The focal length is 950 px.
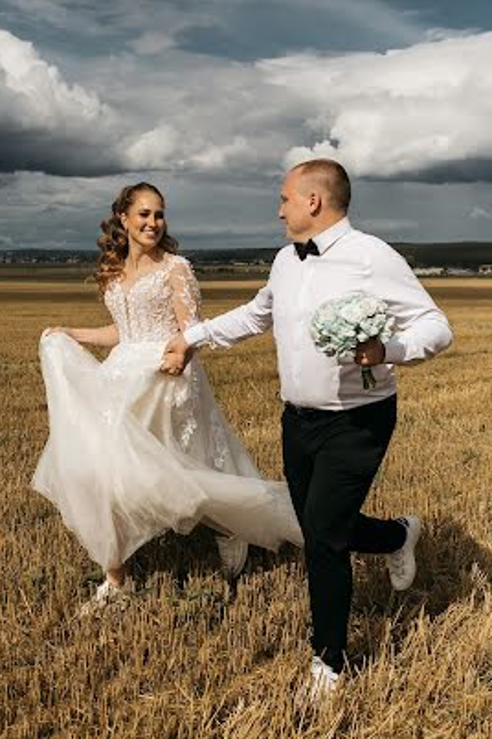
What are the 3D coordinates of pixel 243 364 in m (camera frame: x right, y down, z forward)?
(-0.07, -0.11, 22.60)

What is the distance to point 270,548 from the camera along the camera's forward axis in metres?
6.41

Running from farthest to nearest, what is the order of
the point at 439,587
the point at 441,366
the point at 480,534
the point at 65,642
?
the point at 441,366 → the point at 480,534 → the point at 439,587 → the point at 65,642

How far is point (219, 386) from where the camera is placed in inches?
720

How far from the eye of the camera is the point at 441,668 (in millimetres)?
4961

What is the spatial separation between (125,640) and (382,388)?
208 centimetres

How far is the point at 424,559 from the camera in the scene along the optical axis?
7.08 meters

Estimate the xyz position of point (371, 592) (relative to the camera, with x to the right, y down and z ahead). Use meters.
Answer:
(0.84, 1.49, 6.32)

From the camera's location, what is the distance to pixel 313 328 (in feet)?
14.1

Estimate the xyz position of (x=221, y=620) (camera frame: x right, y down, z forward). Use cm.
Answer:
(-15, 156, 585)

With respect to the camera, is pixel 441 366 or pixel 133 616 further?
pixel 441 366

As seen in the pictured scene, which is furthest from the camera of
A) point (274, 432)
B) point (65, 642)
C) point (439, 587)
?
point (274, 432)

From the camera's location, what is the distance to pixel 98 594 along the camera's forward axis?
19.9ft

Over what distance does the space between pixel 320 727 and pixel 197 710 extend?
23.6 inches

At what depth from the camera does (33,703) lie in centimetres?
464

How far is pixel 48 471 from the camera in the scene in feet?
20.0

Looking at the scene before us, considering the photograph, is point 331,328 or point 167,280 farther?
point 167,280

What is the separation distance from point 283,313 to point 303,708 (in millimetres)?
1914

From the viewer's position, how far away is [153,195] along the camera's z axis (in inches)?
239

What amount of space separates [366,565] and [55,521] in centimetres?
284

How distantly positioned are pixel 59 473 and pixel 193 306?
4.50 feet

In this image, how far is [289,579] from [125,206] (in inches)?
106

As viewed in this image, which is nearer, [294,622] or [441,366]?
[294,622]
